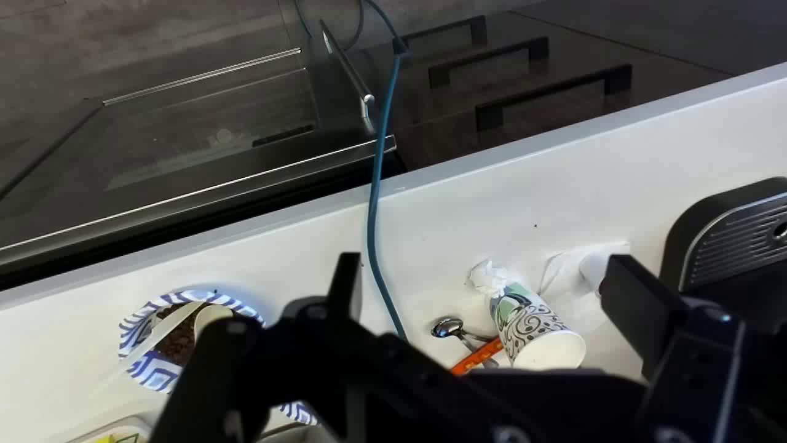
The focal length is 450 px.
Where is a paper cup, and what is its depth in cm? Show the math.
Pixel: (542, 345)
Endpoints: (509, 360), (554, 313)
Size in the image = √((554 - 509)² + (360 - 313)²) = 65 px
Physical size ≈ 7.3 cm
Distance from the camera = focal length × physical size / size in the image = 450 × 7.3 / 65 = 50.5 cm
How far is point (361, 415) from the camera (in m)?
0.10
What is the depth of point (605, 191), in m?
0.54
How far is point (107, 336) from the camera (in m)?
0.49
